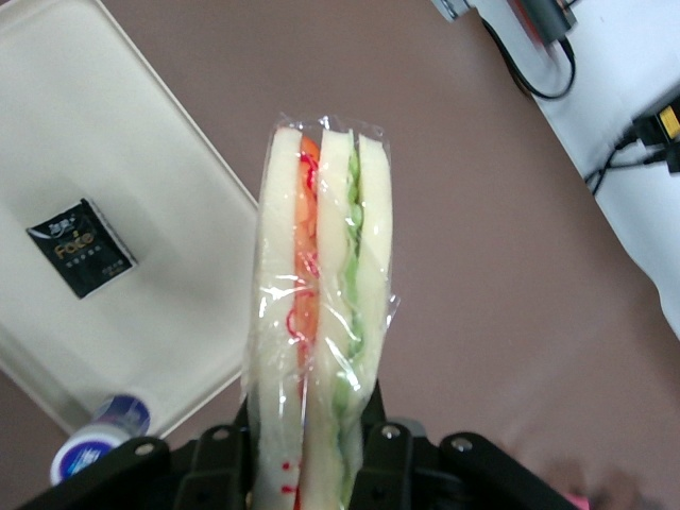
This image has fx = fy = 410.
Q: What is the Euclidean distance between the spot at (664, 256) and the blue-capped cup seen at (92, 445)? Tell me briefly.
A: About 68.0 cm, straight-line.
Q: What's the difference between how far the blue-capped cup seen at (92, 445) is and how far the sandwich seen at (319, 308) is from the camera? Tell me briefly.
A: 17.7 cm farther.
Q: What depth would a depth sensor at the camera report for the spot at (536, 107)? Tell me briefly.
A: 48.5 cm, roughly.
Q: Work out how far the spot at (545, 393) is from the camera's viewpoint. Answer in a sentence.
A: Its depth is about 51.0 cm.
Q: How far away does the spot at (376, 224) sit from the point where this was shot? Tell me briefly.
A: Close to 14.0 cm.
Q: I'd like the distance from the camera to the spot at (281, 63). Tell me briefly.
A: 41.2 cm.
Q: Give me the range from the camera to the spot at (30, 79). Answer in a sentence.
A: Its depth is about 35.9 cm.
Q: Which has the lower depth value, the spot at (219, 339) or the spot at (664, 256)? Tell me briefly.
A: Should be the spot at (219, 339).
